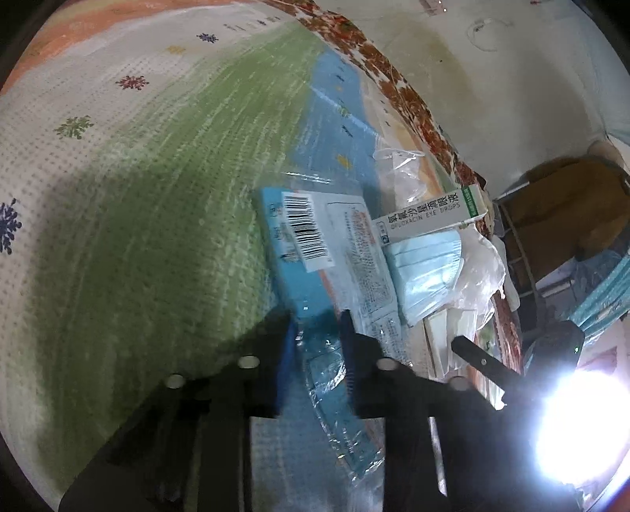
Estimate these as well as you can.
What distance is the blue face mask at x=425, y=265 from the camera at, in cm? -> 18.0
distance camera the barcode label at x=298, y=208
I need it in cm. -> 13.1
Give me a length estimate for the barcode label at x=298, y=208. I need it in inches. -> 1.8
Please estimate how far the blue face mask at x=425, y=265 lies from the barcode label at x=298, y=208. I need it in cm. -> 11.2
